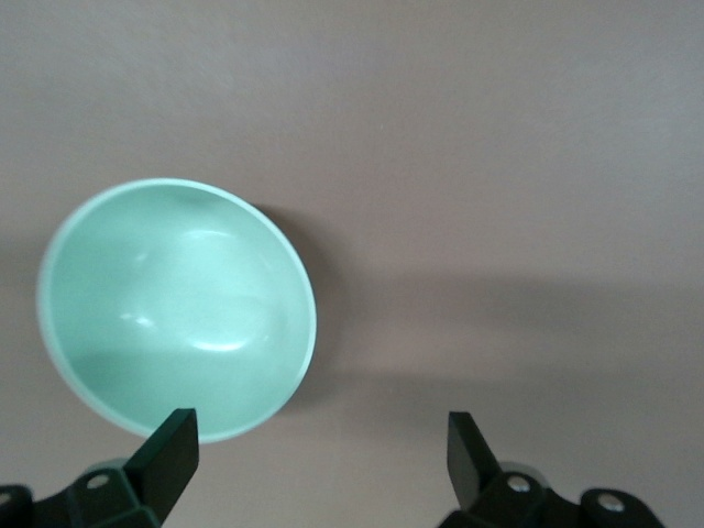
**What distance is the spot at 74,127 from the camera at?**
~0.241 m

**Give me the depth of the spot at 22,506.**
~0.097 m

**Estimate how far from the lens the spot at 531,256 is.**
~0.253 m

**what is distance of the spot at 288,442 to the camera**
~0.281 m

